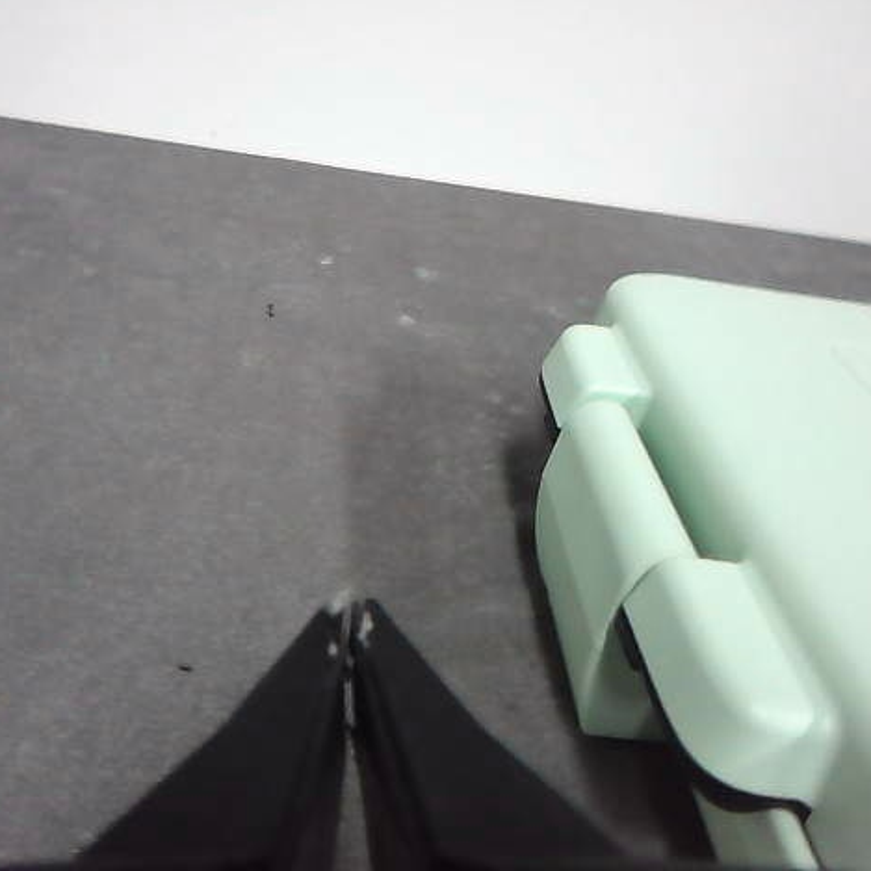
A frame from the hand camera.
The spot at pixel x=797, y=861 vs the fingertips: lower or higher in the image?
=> Lower
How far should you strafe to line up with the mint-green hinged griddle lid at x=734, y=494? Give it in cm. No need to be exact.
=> Right: 10 cm
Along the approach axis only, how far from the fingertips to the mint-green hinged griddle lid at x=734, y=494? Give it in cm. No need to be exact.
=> 10 cm
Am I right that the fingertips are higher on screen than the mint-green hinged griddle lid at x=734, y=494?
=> No
